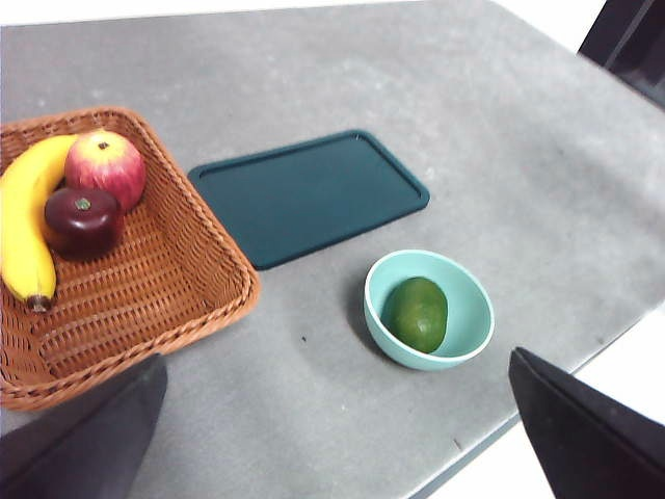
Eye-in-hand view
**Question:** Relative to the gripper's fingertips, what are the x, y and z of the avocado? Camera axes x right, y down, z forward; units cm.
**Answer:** 6.5, 3.0, 29.7

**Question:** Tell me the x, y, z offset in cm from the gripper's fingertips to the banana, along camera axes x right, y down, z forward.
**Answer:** -27.3, -9.9, 30.1

